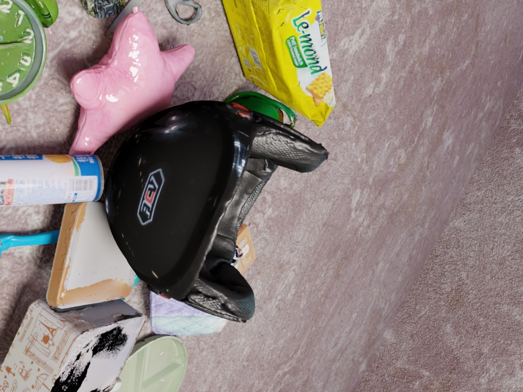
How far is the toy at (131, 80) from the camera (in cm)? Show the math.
Edges: (158, 47), (68, 152)
Physical size: about 16.1 cm
Size in pixels = sqrt((158 - 68)^2 + (152 - 47)^2) = 138 px
Focal length: about 500 px
Distance = focal length * physical size / size in pixels = 500 * 16.1 / 138 = 58.3 cm
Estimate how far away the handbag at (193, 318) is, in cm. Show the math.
Edges: (150, 303), (245, 253)
Physical size: about 16.6 cm
Size in pixels = sqrt((245 - 150)^2 + (303 - 253)^2) = 107 px
Distance = focal length * physical size / size in pixels = 500 * 16.6 / 107 = 77.6 cm
